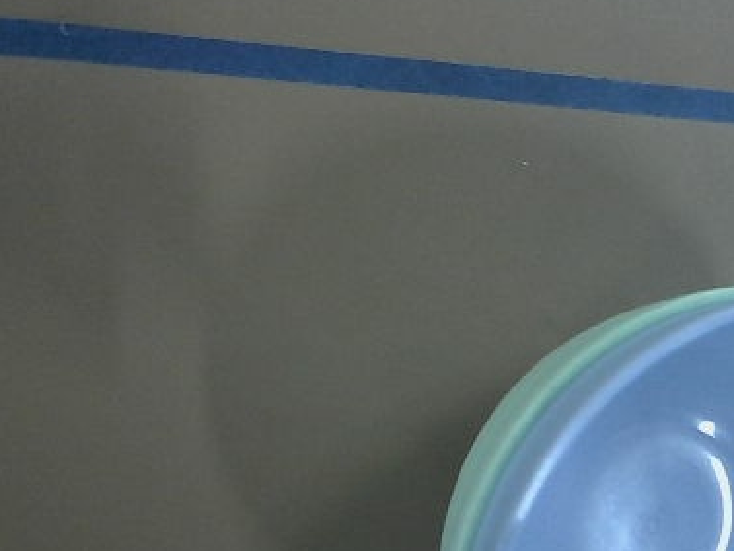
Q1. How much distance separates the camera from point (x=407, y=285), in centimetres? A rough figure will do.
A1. About 26 centimetres.

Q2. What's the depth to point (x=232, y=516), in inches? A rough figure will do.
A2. It's about 10 inches away.

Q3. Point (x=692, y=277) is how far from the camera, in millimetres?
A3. Its depth is about 266 millimetres.

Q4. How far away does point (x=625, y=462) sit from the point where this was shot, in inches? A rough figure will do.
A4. 10 inches or so.

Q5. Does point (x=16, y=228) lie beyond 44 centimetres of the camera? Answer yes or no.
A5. no

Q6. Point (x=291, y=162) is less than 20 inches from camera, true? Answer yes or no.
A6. yes

